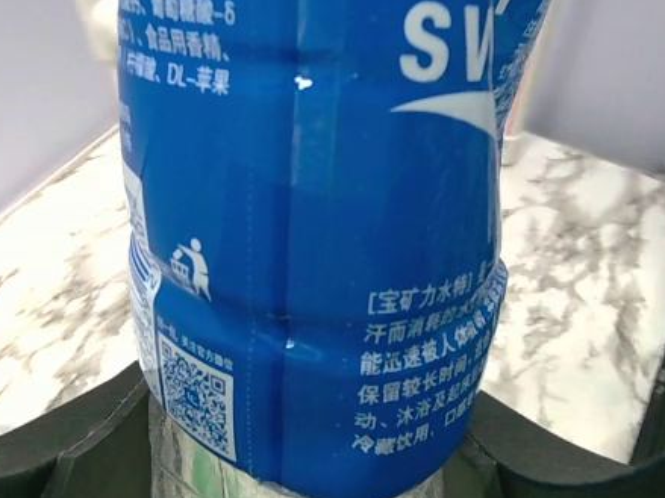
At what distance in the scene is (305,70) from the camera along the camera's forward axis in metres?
0.06

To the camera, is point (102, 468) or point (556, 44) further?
point (556, 44)

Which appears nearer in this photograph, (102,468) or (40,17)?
(102,468)

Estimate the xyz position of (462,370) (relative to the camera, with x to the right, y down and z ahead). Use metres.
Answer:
(0.016, 0.015, 0.073)

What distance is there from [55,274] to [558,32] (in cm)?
66.9

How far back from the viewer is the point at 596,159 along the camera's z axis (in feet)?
2.55

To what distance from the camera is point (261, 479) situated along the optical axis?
0.07 m

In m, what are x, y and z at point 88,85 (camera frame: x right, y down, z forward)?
(-0.314, -0.210, 0.762)

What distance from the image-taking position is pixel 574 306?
0.62 meters

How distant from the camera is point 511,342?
59.4cm

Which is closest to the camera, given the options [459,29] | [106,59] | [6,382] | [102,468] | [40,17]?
[459,29]

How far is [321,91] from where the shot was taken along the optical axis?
0.06 m

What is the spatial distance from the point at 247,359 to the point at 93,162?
77.1cm

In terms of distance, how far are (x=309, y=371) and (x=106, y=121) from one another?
830mm

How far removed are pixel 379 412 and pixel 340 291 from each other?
16 millimetres

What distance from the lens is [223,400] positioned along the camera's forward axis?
0.07 m

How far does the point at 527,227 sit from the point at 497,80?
26.05 inches

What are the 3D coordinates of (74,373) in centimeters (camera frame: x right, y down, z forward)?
(-25.0, 12.1, 56.6)

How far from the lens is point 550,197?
28.68 inches

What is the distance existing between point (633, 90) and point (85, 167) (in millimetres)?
701

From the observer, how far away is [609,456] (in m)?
0.52

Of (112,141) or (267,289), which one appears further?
(112,141)

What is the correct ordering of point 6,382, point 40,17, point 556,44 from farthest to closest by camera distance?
point 556,44 > point 40,17 > point 6,382
